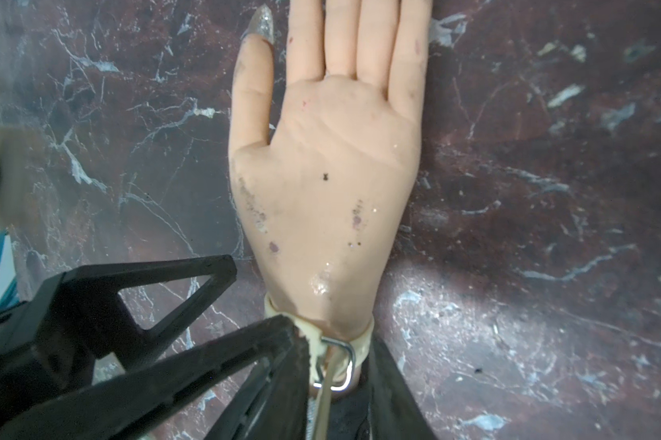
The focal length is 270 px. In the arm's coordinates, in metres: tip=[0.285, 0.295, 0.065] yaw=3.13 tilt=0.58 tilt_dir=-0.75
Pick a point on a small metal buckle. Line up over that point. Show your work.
Small metal buckle: pixel (331, 341)
Where the gripper would land: (358, 324)
Gap right in the picture ≈ -0.008 m
Gap up in the picture ≈ -0.005 m
Picture right, in the arm's axes = (cos(yaw), sin(yaw)) = (cos(3.13), sin(3.13)) = (-1.000, 0.012)
Picture up, in the arm's axes = (-sin(yaw), cos(yaw)) = (-0.012, -1.000)
Move = gap right × picture right + gap up × picture up = -0.008 × (-1.000, 0.012) + (-0.005) × (-0.012, -1.000) = (0.008, 0.005) m
New position = tip + move = (0.285, 0.295) + (0.008, 0.005) = (0.293, 0.300) m
Distance to move = √(0.008² + 0.005²) = 0.009 m
Lined up before moving (within 0.02 m)? 0.009 < 0.02, so yes
